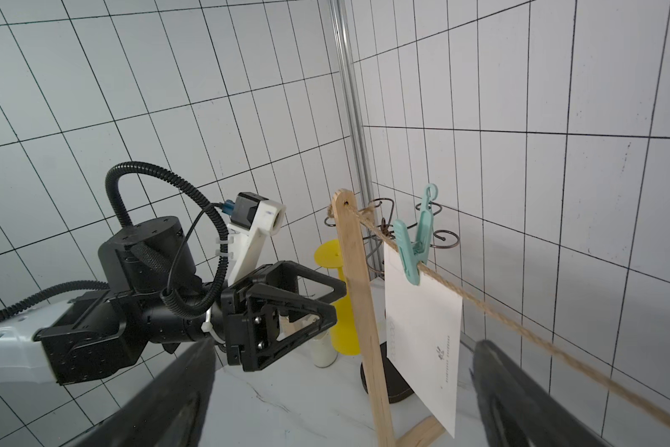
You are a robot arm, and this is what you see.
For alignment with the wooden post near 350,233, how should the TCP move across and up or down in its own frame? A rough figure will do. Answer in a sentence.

The gripper should go 1 centimeter to the right and 11 centimeters down.

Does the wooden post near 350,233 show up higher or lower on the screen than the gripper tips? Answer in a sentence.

In the frame, the wooden post near 350,233 appears higher than the gripper tips.

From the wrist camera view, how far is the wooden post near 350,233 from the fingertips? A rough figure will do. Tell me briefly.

25 centimeters, roughly.

